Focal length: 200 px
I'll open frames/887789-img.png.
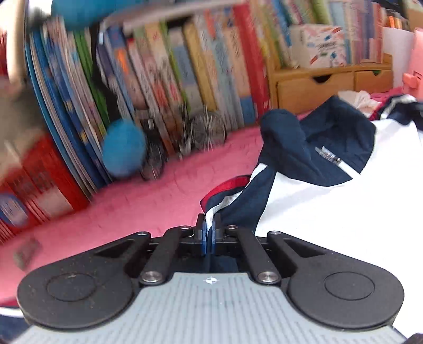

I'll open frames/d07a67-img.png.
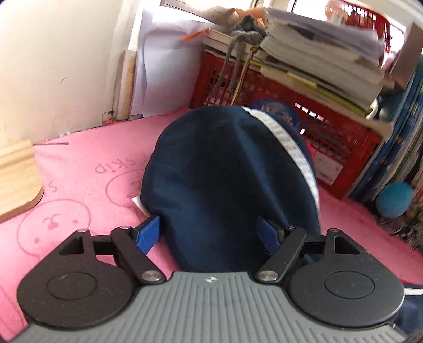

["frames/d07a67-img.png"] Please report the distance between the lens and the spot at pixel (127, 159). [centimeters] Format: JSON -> {"value_cm": 22.0}
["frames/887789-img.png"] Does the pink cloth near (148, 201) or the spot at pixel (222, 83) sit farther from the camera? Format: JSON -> {"value": "spot at pixel (222, 83)"}
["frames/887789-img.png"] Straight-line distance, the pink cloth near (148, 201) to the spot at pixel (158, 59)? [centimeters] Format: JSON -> {"value_cm": 21.3}
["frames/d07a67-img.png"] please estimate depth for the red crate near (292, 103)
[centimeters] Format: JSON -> {"value_cm": 30.5}
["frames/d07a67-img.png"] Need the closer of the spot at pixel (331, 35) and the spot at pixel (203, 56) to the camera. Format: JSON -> {"value": "spot at pixel (331, 35)"}
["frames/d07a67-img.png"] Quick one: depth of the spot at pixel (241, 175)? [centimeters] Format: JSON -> {"value_cm": 14.6}
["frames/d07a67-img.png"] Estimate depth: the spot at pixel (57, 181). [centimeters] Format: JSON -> {"value_cm": 15.7}
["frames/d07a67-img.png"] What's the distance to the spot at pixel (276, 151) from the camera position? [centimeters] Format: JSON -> {"value_cm": 13.9}
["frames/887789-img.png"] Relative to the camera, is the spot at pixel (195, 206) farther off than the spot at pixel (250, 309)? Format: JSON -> {"value": true}
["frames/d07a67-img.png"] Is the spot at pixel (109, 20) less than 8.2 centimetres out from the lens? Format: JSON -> {"value": false}
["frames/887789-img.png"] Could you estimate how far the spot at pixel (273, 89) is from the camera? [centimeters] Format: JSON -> {"value_cm": 31.0}
